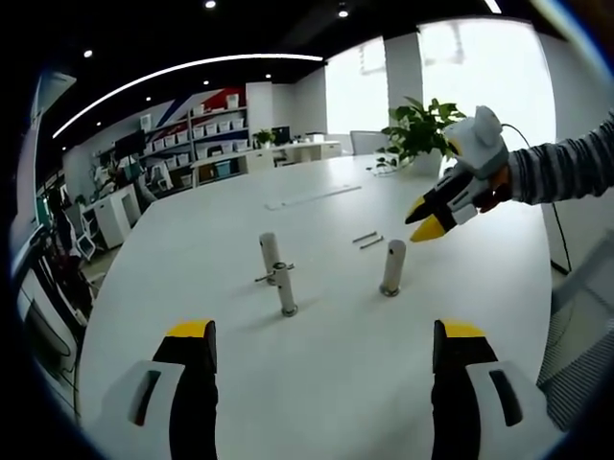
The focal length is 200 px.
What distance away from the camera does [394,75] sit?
2.19 m

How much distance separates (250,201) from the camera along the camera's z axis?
1.823 feet

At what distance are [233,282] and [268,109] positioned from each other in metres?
5.71

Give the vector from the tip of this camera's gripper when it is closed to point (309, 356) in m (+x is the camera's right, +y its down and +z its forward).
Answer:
(-0.012, 0.051, 0.043)

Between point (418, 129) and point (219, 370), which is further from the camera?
point (418, 129)

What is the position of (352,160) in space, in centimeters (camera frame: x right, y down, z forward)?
(20.4, -45.3, 116.8)

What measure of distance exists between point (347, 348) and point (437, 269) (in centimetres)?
17.6

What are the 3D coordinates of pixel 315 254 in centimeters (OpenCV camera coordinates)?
(-0.6, 3.0, 30.6)

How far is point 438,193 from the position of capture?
9.75 inches

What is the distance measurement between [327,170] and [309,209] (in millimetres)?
489

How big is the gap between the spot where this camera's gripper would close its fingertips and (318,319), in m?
0.09

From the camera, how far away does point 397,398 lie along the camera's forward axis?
4.44 inches

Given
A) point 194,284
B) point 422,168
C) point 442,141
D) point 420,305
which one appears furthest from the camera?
point 422,168

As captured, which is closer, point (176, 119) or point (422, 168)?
point (422, 168)

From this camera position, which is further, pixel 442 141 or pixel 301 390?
pixel 442 141

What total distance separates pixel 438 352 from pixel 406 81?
3.27m

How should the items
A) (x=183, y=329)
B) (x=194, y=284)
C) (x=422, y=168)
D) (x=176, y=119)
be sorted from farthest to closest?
1. (x=176, y=119)
2. (x=422, y=168)
3. (x=194, y=284)
4. (x=183, y=329)

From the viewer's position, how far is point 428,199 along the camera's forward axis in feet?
0.85

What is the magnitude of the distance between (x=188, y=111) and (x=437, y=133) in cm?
536.5

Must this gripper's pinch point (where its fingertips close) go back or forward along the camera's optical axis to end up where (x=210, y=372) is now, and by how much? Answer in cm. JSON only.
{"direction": "back", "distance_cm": 5.3}

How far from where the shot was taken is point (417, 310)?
0.633 ft

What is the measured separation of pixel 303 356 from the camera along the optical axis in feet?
0.52

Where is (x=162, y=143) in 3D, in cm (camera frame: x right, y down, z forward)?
(-388.3, -227.1, 352.1)

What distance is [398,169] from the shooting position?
0.91 metres

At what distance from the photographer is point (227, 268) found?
10.98 inches

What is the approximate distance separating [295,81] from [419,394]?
21.315 ft

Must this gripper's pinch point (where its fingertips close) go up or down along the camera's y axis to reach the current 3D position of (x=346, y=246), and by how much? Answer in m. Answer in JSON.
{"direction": "up", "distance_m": 0.039}
